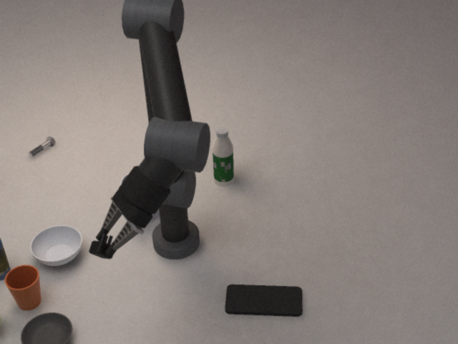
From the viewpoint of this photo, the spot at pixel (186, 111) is 1.15 m away.
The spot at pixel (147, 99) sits 1.33 m from the camera.
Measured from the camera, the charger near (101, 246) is 1.15 m away.
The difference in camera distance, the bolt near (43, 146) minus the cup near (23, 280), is 0.41 m.
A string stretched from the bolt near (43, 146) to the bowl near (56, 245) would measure 0.38 m.
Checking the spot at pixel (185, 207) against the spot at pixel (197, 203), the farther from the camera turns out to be the spot at pixel (197, 203).
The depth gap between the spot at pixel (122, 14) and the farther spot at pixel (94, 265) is 0.34 m.
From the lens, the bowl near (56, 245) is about 1.60 m away.
